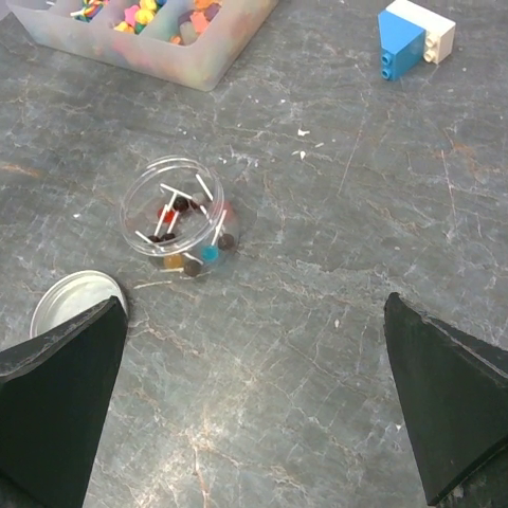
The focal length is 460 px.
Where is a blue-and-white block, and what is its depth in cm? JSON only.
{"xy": [401, 36], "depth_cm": 39.9}
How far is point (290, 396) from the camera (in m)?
0.317
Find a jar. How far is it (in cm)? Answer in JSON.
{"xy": [177, 214], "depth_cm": 39.8}
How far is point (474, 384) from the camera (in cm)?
8.7
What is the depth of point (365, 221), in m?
0.363
